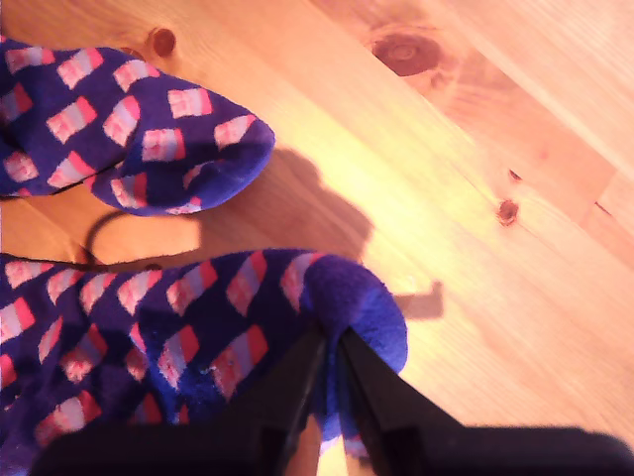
> From this vantage point, how far off is the point at (173, 101)? Answer in a sentence.
The range from the camera to the point at (173, 101) is 21.8 cm.
> How far off is the point at (581, 243) from whoever took this picture? Answer in a sentence.
The photo places the point at (581, 243) at a depth of 27.4 cm.
> Farther one, the point at (598, 320) or the point at (300, 364)? Answer in a sentence.
Between the point at (598, 320) and the point at (300, 364), the one lying at greater depth is the point at (598, 320).
> Quick one: depth of the point at (360, 34)? Answer in a sentence.
From the lens, the point at (360, 34) is about 26.8 cm away.
> Are the camera and the point at (323, 248) less than 40 cm apart? Yes or no?
Yes.
